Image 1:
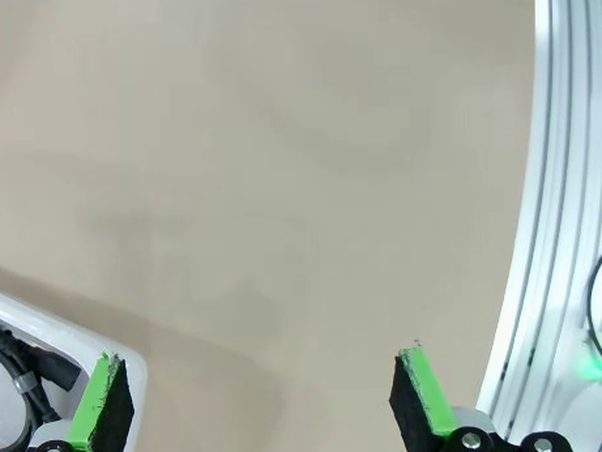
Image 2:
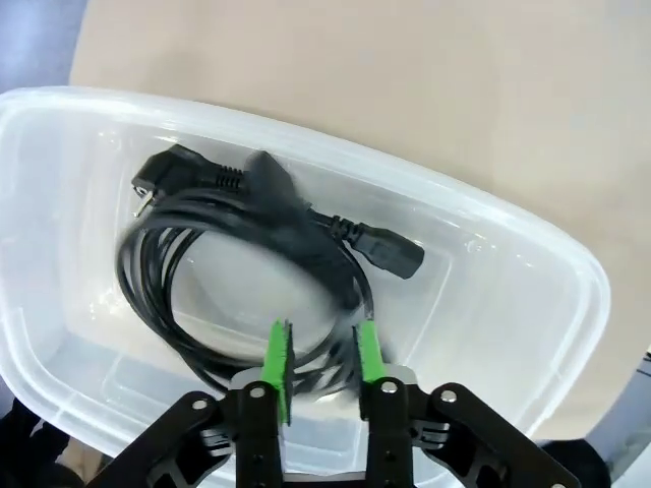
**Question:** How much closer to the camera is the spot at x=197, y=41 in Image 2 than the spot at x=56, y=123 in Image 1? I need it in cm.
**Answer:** 19.0 cm

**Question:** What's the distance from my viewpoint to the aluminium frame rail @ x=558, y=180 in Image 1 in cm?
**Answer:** 50.8 cm

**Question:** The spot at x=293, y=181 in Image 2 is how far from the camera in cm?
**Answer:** 23.0 cm

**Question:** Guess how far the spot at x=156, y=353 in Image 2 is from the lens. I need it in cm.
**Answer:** 27.1 cm

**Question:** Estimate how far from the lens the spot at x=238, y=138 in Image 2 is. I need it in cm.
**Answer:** 12.9 cm

